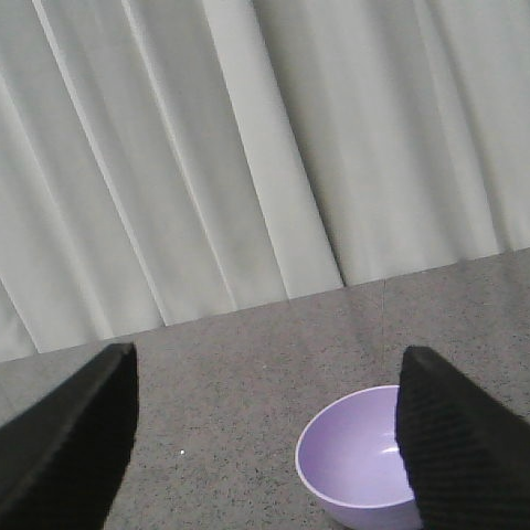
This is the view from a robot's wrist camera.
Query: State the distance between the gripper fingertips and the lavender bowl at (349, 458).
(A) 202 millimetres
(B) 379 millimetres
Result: (B)
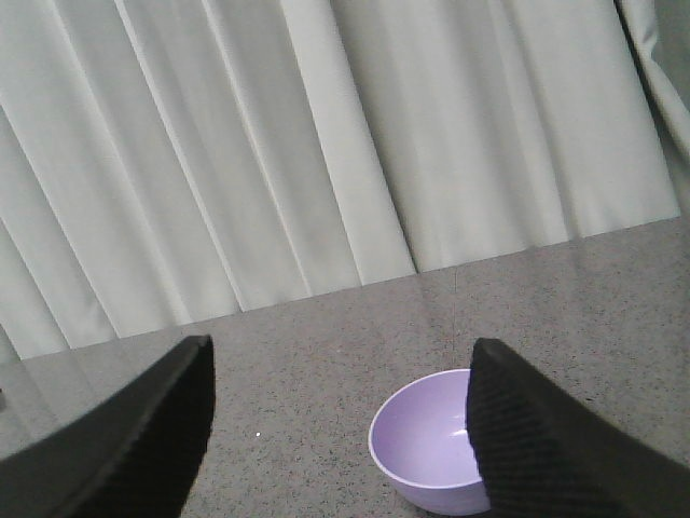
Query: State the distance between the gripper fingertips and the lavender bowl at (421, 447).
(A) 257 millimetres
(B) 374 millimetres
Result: (B)
